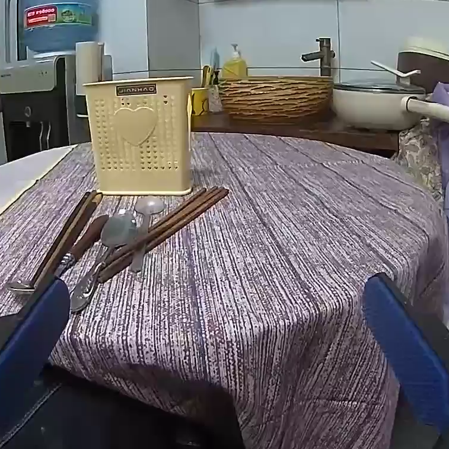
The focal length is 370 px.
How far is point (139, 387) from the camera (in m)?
0.216
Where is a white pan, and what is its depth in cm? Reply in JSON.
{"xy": [370, 107], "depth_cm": 88.6}
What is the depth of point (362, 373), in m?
0.237
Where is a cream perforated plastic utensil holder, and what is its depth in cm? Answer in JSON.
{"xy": [140, 120], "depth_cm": 45.8}
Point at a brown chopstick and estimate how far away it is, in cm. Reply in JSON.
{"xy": [199, 206], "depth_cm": 43.9}
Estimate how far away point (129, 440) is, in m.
0.221
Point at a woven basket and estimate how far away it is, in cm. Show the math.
Pixel: (268, 99)
Edge pixels: (275, 76), (275, 121)
Size in the image = 121 - 76 = 45 px
Real size ≈ 13.2 cm
Depth = focal length · real size / size in the image = 370 · 13.2 / 45 = 108.5 cm
